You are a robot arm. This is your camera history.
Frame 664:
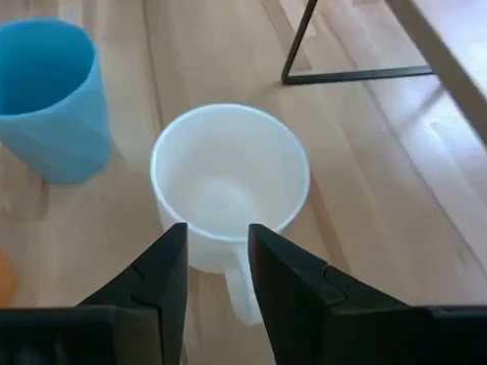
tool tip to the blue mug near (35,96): 21.9 cm
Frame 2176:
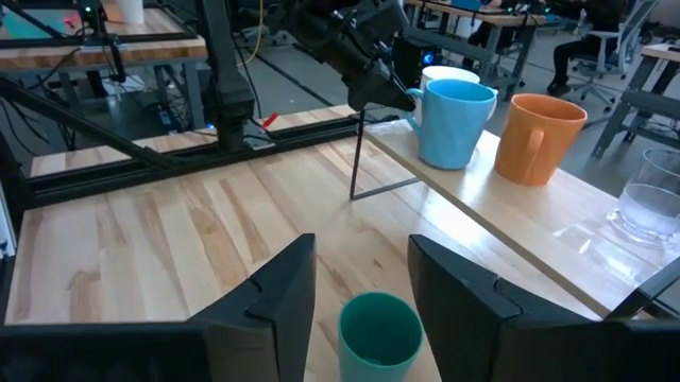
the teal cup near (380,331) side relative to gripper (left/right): right
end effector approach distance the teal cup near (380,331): 18.7 cm
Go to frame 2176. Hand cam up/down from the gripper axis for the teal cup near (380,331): down
